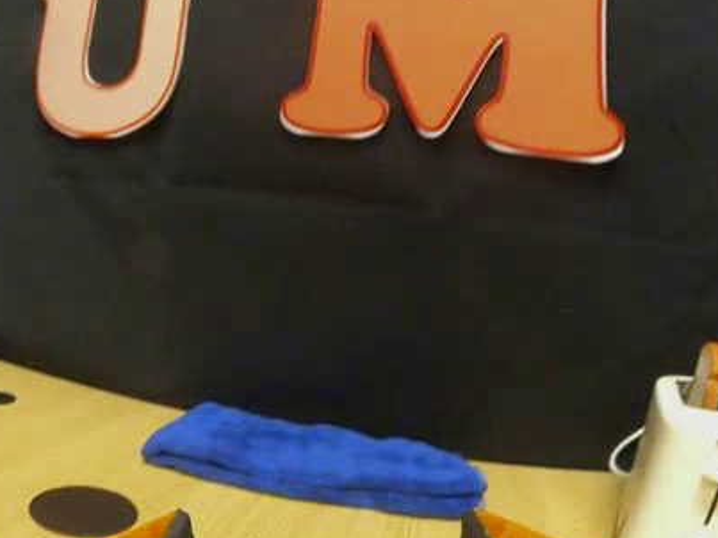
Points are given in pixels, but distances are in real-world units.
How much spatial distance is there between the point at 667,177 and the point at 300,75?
1.435 feet

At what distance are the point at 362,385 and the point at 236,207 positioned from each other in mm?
293

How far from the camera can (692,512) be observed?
0.356 m

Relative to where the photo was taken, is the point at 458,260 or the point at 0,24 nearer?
the point at 458,260

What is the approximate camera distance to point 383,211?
0.643 metres

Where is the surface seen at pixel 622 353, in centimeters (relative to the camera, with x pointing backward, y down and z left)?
(-59.7, 10.8, -30.2)

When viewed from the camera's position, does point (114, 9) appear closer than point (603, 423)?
No

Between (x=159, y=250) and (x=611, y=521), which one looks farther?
(x=159, y=250)

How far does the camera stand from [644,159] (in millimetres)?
549

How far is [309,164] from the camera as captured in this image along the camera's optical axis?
0.657 meters

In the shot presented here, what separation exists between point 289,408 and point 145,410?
21.0 centimetres

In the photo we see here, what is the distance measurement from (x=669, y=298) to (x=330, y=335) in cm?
40.1

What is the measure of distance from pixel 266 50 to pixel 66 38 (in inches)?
13.25

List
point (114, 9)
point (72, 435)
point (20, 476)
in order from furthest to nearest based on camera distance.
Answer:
point (114, 9), point (72, 435), point (20, 476)

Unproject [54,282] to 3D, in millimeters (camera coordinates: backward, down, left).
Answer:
(-780, 22, 462)

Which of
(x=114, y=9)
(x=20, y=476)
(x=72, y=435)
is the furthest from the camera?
(x=114, y=9)

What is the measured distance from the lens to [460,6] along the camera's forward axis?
0.571m

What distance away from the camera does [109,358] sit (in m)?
0.774

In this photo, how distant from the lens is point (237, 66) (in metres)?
0.658

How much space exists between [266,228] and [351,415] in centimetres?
28.5

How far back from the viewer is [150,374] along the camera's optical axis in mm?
759

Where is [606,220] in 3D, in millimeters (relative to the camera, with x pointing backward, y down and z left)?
(-576, -60, -268)

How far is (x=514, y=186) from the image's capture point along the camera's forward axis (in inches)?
23.56
